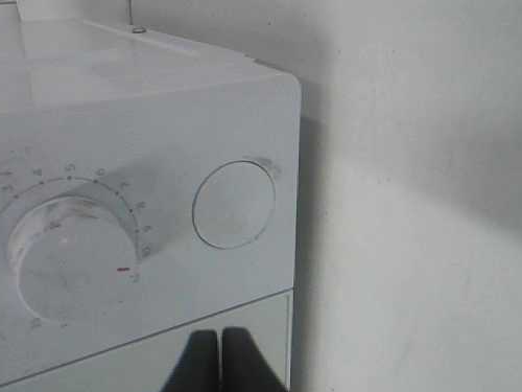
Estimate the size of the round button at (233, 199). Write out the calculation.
Real size ≈ 3.4 cm
Endpoints: (233, 161), (233, 247)
Size in pixels = 247 − 161 = 86 px
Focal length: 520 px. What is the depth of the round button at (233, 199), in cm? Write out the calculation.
Distance from the camera = focal length × real size / size in pixels = 520 × 3.4 / 86 = 20.6 cm
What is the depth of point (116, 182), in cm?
16.9
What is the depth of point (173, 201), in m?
0.18
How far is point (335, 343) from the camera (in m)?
0.23
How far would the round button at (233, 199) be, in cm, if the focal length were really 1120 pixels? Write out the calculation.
Distance from the camera = focal length × real size / size in pixels = 1120 × 3.4 / 86 = 44.3 cm
